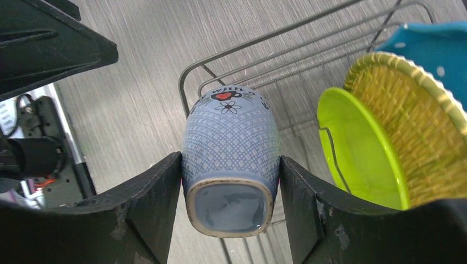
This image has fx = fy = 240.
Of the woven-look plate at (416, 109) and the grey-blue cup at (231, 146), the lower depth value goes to the grey-blue cup.
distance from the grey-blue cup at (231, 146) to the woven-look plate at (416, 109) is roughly 14.2 centimeters
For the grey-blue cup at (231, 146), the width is 5.1 centimeters.
